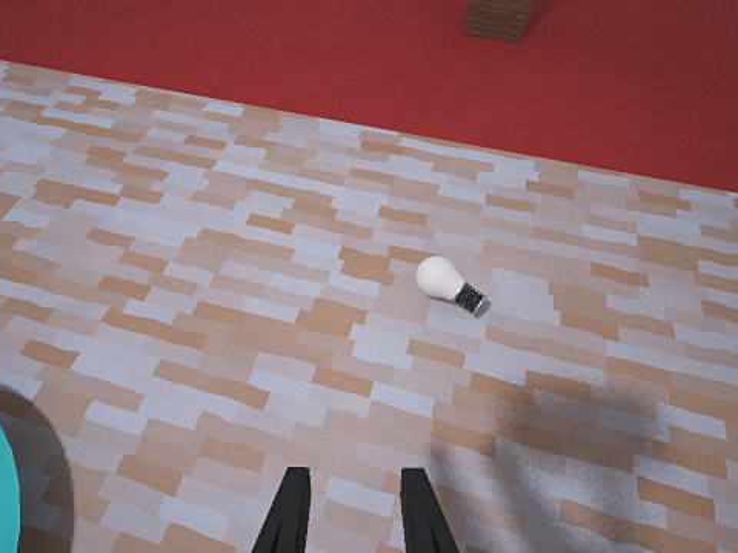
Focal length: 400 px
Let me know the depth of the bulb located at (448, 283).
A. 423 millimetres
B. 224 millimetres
B.
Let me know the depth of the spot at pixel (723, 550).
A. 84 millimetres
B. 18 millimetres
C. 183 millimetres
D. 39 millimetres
C.
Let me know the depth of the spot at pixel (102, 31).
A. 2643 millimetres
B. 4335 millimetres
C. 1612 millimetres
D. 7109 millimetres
C.
